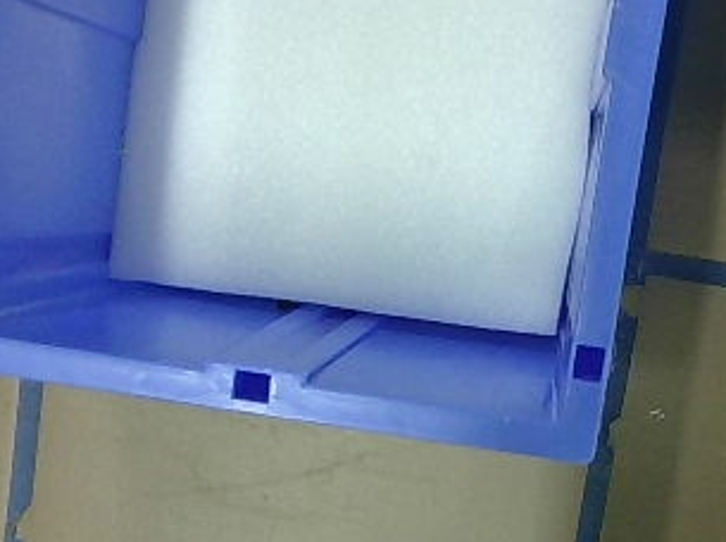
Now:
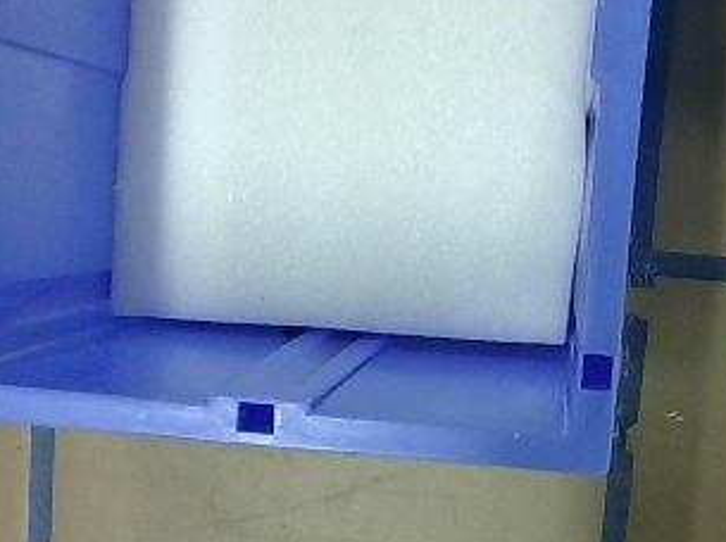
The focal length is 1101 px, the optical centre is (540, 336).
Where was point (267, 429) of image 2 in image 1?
[262, 397]
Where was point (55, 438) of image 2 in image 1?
[43, 395]
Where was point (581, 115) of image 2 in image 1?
[587, 112]
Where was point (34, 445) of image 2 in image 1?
[21, 401]
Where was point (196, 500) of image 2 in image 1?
[180, 466]
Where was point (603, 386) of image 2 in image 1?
[594, 377]
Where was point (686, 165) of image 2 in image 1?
[685, 168]
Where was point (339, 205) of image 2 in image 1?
[342, 184]
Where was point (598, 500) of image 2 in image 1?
[577, 491]
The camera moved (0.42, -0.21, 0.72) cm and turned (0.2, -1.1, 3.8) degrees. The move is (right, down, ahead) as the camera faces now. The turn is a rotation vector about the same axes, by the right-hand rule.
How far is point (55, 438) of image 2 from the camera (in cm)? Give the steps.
Same point in image 1: (43, 395)
Lens distortion: small
With the camera's turn undone = (43, 395) rotated by (-0.2, 1.1, -3.8) degrees = (73, 430)
Shift in x = 73 - 55 = 18 px
Pixels from centre = 73 - 540 = -467 px
Depth = (focal length * move right - pixels from centre * move ahead) / shift = (1101 * 0.42 - (-467) * 0.72) / 18 = (462.42 - (-336.24)) / 18 = 798.66 / 18 = 44.4 cm
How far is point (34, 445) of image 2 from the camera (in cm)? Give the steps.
Same point in image 1: (21, 401)
Lens distortion: small
With the camera's turn undone = (21, 401) rotated by (-0.2, 1.1, -3.8) degrees = (52, 438)
Shift in x = 52 - 34 = 18 px
Pixels from centre = 52 - 540 = -488 px
Depth = (focal length * move right - pixels from centre * move ahead) / shift = (1101 * 0.42 - (-488) * 0.72) / 18 = (462.42 - (-351.36)) / 18 = 813.78 / 18 = 45.2 cm
